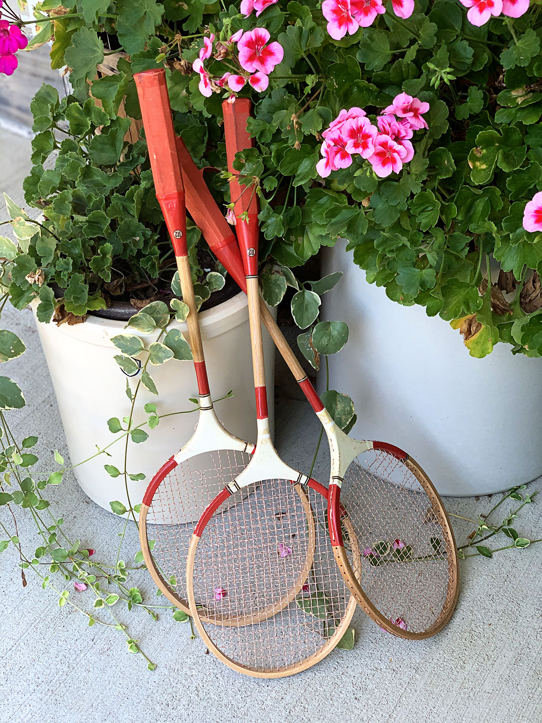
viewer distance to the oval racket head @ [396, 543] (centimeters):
126
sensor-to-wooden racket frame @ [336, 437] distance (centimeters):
115
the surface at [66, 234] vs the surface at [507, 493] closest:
surface at [66, 234]
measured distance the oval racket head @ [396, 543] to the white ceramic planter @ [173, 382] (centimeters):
35
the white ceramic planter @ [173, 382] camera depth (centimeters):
119
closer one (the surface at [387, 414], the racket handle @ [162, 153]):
racket handle @ [162, 153]
